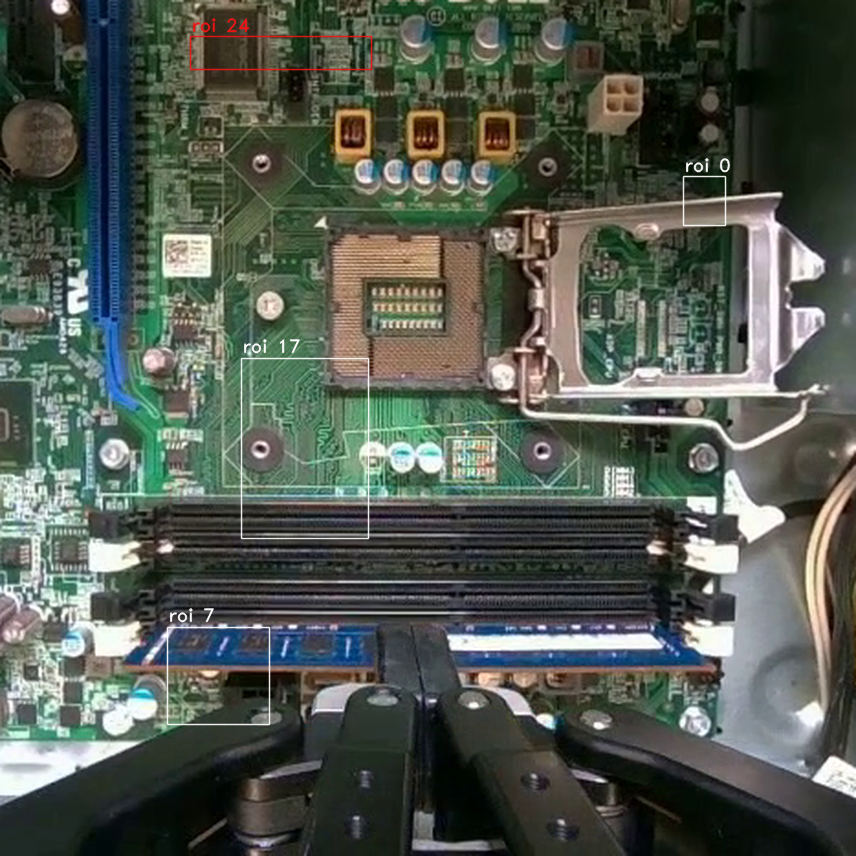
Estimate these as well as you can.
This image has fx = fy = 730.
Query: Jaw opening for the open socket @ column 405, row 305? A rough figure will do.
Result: 4cm
